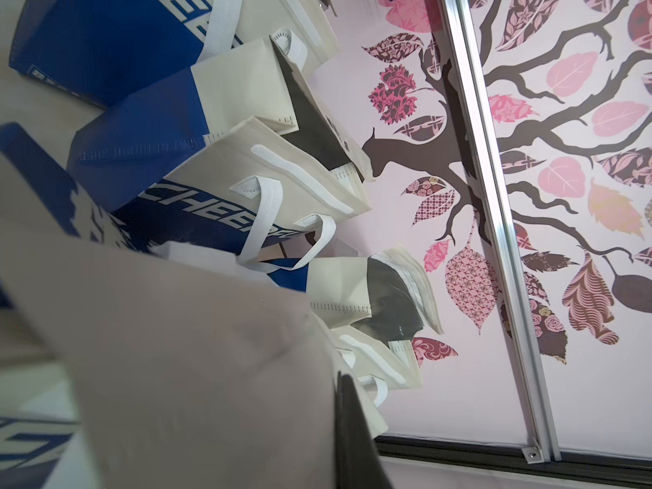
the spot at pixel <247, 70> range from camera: 0.182 meters
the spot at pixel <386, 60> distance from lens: 0.452 meters
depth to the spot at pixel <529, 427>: 0.566 meters
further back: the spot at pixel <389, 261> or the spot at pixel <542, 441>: the spot at pixel <542, 441>
